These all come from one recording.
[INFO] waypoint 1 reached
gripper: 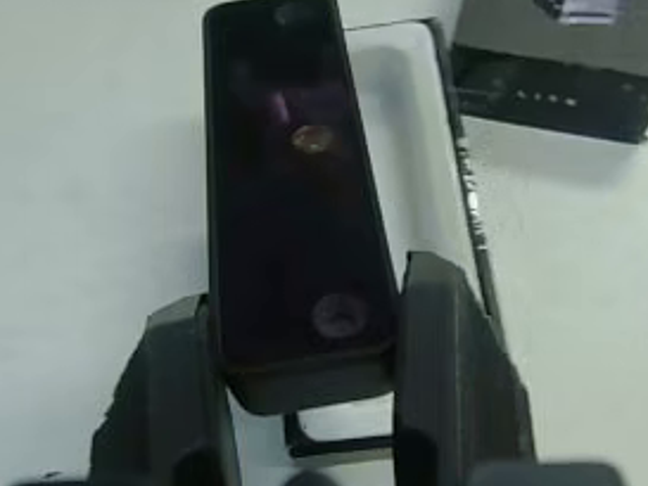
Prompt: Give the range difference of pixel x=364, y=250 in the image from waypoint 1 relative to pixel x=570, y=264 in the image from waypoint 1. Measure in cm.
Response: approx. -6.4 cm

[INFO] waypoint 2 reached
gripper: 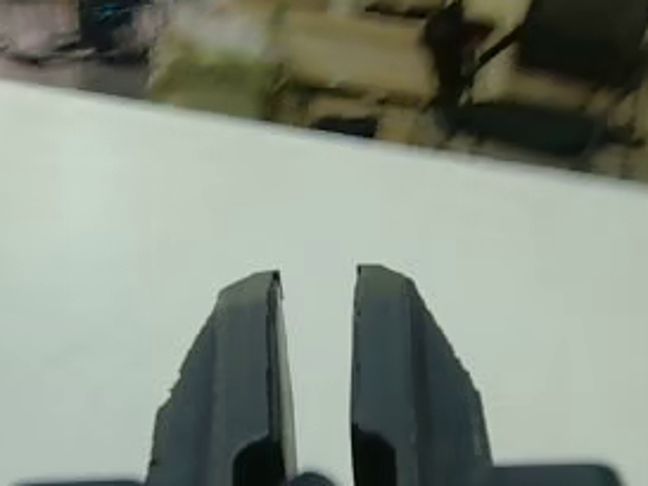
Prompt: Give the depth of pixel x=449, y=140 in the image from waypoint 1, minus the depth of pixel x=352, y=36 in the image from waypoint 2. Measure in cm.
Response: -249.5 cm

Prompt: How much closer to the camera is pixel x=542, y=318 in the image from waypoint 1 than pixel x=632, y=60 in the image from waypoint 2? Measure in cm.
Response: 201.8 cm

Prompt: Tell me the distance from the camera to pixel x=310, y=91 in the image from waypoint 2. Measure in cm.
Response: approx. 278.1 cm

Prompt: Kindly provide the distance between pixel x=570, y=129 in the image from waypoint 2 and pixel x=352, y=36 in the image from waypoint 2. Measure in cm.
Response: approx. 93.9 cm

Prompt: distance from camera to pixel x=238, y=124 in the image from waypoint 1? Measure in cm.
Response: approx. 12.7 cm

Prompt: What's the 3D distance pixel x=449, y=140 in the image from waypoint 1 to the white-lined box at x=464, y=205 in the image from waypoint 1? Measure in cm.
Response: approx. 1.7 cm

